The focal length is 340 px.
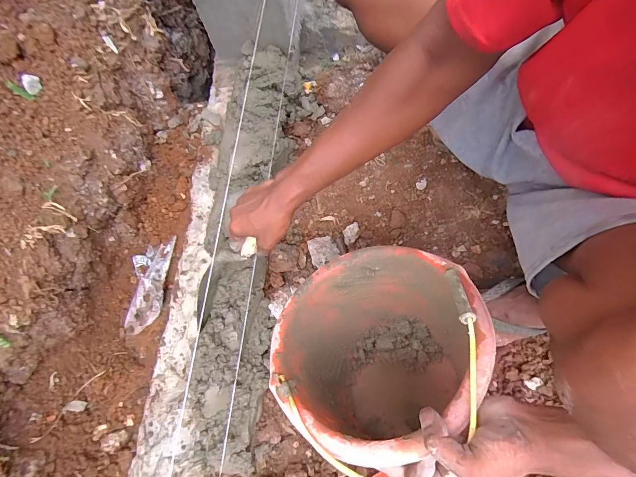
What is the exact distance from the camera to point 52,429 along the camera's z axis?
0.571 metres

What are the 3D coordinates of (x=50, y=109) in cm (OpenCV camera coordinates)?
(-45.8, -22.2, 58.1)

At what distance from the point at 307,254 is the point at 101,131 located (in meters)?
0.439

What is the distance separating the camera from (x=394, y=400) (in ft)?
1.767

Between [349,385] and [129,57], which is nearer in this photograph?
[349,385]

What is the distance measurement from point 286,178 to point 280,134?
0.301 meters

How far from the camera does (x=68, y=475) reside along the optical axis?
57.1cm

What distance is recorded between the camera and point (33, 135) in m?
0.565

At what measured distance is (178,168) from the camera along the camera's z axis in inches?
28.21

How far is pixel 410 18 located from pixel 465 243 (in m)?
0.392

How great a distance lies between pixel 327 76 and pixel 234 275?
50.1cm

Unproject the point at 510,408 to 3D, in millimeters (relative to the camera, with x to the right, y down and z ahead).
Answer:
(179, 159, 316)

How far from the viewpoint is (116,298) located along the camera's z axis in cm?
66.1

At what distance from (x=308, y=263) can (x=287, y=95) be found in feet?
1.181

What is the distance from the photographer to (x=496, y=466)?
0.908 feet

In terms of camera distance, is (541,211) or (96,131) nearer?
(541,211)

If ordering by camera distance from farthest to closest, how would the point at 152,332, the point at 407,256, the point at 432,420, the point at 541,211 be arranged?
the point at 152,332, the point at 407,256, the point at 541,211, the point at 432,420

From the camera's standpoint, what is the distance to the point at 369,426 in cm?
53.3

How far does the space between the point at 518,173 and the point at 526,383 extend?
346mm

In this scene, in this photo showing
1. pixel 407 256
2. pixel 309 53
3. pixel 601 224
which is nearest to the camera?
pixel 601 224

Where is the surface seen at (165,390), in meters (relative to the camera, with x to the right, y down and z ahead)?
(-0.272, 0.271, 0.604)

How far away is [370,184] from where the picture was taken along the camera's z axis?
0.697 meters

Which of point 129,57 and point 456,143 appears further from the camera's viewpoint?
point 129,57
